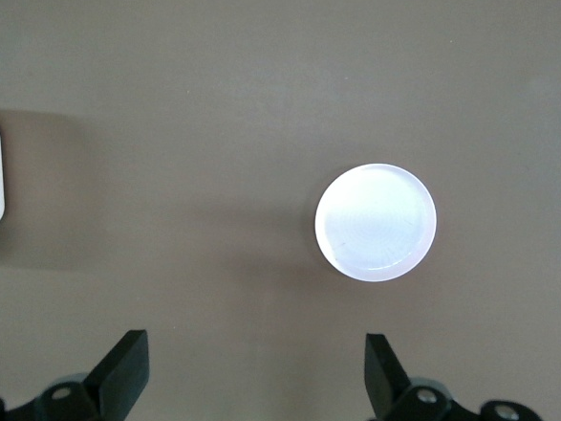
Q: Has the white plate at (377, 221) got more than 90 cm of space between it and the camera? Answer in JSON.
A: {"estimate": false}
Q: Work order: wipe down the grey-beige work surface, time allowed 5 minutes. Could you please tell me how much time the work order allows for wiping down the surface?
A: The work order allows 5 minutes.
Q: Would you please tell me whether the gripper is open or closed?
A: The gripper is open, with its two fingers spread well apart.
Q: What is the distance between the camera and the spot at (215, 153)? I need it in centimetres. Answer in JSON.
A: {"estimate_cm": 58.0}
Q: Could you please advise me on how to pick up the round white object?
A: Grip it gently by the rim.
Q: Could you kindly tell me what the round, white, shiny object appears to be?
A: It appears to be a small white plate or a similar shallow dish.
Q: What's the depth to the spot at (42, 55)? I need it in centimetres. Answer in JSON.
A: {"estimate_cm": 56.9}
